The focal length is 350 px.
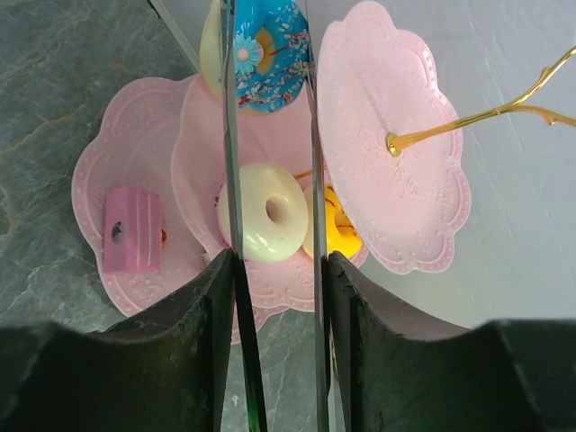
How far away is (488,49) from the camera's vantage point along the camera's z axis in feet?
0.850

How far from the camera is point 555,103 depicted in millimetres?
256

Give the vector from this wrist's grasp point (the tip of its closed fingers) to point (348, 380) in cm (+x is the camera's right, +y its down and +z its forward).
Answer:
(1.8, 2.3, -6.2)

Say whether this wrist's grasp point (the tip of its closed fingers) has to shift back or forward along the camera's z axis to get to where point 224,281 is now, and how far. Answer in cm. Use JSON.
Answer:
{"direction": "back", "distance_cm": 3.9}

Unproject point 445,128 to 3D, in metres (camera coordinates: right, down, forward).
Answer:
(0.084, -0.047, 0.185)

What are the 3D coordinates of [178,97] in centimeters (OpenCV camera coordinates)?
(-10.3, -11.5, 33.7)

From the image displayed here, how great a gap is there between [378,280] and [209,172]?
1.106ft

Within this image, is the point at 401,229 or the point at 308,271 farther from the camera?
the point at 308,271

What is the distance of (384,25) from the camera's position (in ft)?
0.682

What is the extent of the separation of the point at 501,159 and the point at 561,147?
4.1 centimetres

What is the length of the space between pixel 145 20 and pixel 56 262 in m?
0.245

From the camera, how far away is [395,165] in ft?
0.687

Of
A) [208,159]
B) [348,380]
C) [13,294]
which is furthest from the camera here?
[13,294]

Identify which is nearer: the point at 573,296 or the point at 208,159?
the point at 208,159

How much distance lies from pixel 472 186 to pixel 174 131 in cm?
28.5

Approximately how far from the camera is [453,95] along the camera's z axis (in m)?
0.292

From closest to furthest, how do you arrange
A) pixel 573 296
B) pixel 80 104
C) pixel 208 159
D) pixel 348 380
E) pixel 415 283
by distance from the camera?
pixel 348 380, pixel 208 159, pixel 80 104, pixel 573 296, pixel 415 283

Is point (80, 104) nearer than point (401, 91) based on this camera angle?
No

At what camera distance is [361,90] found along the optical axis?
0.197 metres

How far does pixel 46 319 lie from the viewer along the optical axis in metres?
0.256

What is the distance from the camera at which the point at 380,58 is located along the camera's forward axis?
21.2 cm

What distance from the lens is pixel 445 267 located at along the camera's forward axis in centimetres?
20.9

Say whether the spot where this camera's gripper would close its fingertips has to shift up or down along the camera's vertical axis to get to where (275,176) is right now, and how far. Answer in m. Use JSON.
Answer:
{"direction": "up", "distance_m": 0.045}

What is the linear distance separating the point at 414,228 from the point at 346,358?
0.144 metres

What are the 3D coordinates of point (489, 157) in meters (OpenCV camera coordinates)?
(0.177, -0.052, 0.305)

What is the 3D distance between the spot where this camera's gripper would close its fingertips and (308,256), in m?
0.135

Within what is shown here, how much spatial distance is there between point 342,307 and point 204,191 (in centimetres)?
14.9
